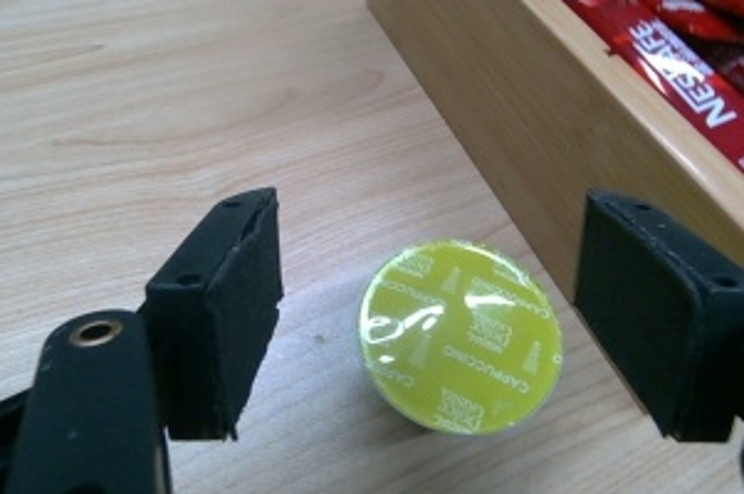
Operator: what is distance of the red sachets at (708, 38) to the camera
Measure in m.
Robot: 0.154 m
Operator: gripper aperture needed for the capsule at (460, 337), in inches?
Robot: 2.0 in
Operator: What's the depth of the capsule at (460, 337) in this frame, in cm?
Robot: 13.6 cm
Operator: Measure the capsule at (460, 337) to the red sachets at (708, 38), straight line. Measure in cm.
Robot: 11.2 cm
